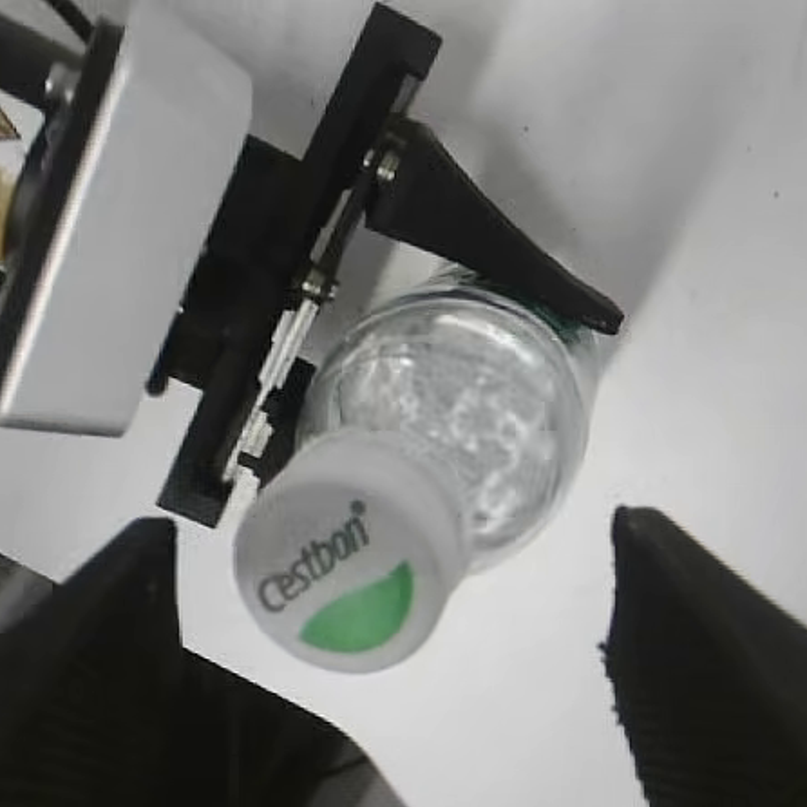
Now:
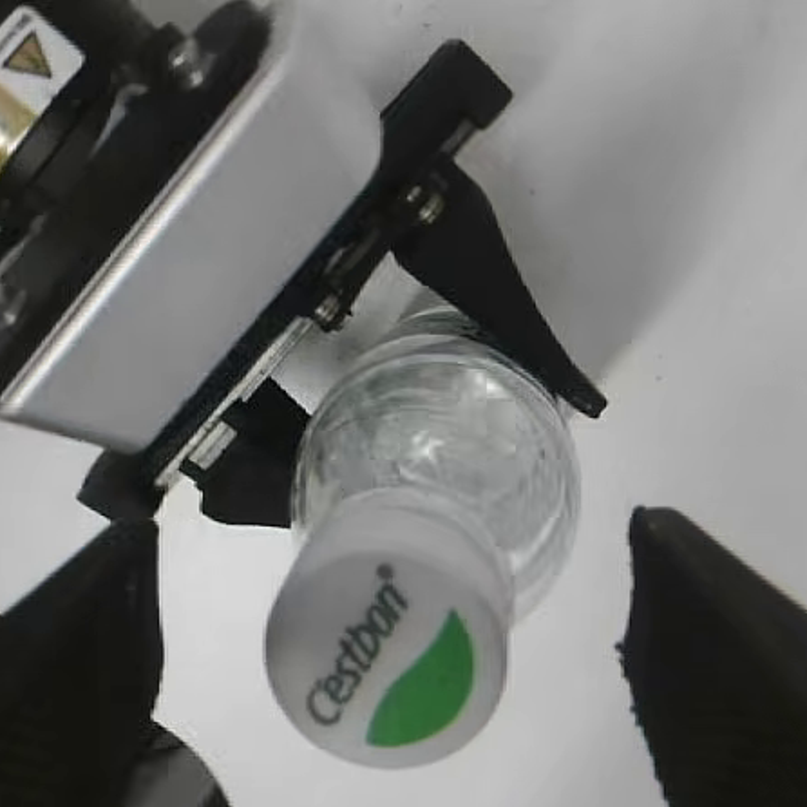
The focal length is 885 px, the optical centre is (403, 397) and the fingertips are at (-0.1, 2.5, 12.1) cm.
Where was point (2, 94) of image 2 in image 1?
out of view
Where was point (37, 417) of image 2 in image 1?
[24, 418]
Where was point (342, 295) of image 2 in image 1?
[326, 269]
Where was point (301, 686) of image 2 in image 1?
[257, 576]
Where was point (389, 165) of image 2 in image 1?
[343, 138]
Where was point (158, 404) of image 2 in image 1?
[121, 384]
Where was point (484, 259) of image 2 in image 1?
[444, 200]
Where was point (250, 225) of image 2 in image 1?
[149, 206]
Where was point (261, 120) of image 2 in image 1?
[121, 115]
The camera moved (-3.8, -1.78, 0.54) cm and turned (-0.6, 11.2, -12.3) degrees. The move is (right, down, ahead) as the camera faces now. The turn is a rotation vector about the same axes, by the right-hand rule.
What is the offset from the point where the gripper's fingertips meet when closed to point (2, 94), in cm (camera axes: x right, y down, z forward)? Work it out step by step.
In image 1: out of view, so can't triangulate
Depth by eye ≈ 16.8 cm
Right of the camera = (x − centre x) × depth / focal length = (2 − 403) × 16.8 / 885 = -7.6 cm
Down from the camera = (y − centre y) × depth / focal length = (94 − 397) × 16.8 / 885 = -5.8 cm
From the fingertips = (right, down, depth) − fingertips = (-7.6, -5.8, 16.8) − (-0.1, 2.5, 12.1) = (-7.5, -8.3, 4.7) cm
Would closing now pinch that exact spot? no
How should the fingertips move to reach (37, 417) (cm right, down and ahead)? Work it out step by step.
In image 1: (24, 418)
Lens distortion: small
Without the rotation = (24, 418) rotated by (0.6, -11.2, 12.3) degrees = (-195, 300)
Shift in x = -195 − 37 = -232 px
Pixels from centre = -195 − 403 = -598 px
Depth = (focal length × move right − pixels from centre × move ahead) / shift = (885 × (-3.8) − (-598) × 0.54) / (-232) = (-3363 − (-322.92)) / (-232) = -3040.08 / (-232) = 13.1 cm
Right of the camera = (x − centre x) × depth / focal length = (37 − 403) × 13.1 / 885 = -5.4 cm
Down from the camera = (y − centre y) × depth / focal length = (417 − 397) × 13.1 / 885 = 0.3 cm
From the fingertips = (right, down, depth) − fingertips = (-5.4, 0.3, 13.1) − (-0.1, 2.5, 12.1) = (-5.3, -2.2, 1.0) cm
Would closing now pinch that exact spot? no
